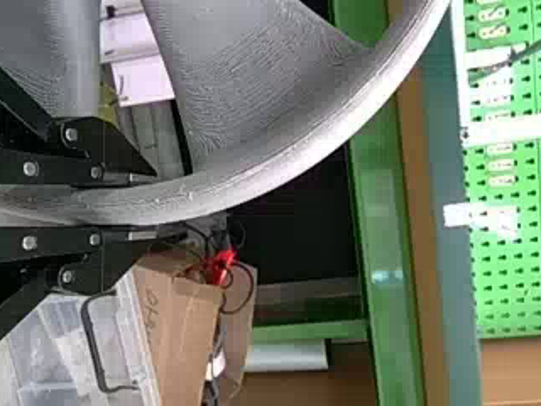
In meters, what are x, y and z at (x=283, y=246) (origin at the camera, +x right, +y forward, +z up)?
(0.049, 1.314, -0.155)

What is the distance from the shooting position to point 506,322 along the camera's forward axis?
44.93 inches

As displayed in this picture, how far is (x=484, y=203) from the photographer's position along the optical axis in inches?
43.54

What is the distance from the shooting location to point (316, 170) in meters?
1.255

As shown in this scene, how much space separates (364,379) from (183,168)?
923 mm

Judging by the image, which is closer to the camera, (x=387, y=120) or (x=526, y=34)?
(x=387, y=120)

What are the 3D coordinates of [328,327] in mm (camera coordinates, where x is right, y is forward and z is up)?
(182, 1112, -384)

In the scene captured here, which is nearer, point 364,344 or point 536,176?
point 536,176

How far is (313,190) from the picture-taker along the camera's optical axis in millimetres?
1266

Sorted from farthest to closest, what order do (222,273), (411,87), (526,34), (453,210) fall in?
(526,34), (222,273), (411,87), (453,210)

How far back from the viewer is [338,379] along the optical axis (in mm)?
1177

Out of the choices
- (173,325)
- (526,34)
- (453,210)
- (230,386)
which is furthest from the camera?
(526,34)

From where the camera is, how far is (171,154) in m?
1.218

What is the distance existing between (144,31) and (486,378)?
1.299 metres

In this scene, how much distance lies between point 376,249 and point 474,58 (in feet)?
2.911

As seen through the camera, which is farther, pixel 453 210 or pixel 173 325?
pixel 173 325

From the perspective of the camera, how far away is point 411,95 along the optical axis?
0.340m

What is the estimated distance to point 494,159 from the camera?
1.081 meters

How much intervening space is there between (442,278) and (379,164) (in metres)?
0.166

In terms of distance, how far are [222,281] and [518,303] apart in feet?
3.234

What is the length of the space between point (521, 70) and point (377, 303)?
0.999m

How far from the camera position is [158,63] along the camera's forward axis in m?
0.878

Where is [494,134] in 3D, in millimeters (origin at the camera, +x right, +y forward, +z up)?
(214, 331, 66)
